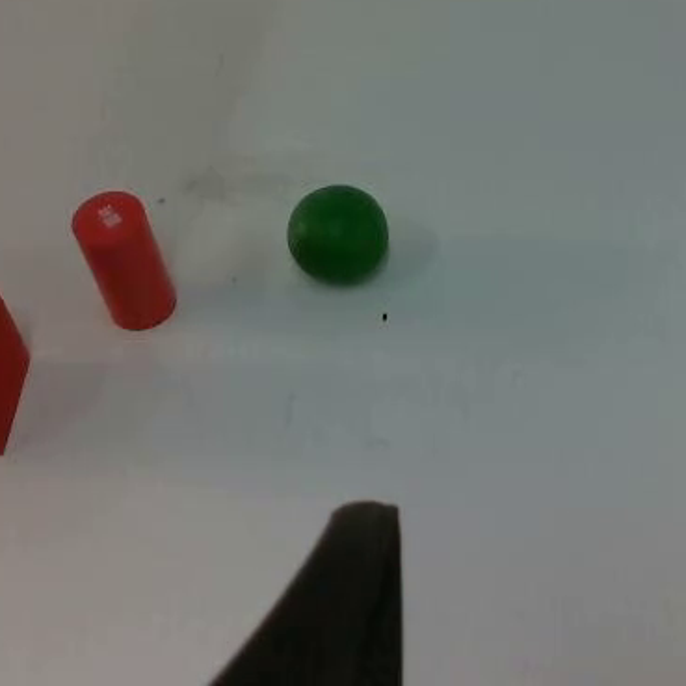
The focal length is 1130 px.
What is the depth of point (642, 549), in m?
0.42
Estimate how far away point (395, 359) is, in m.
0.48
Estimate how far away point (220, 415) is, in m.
0.46
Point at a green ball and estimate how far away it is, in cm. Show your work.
Location: (335, 225)
Edges: (289, 235), (387, 235)
Apparent span = 387 - 289 = 98 px
True span ≈ 4.2 cm
Depth = focal length × true span / apparent span = 1130 × 4.2 / 98 = 48.4 cm
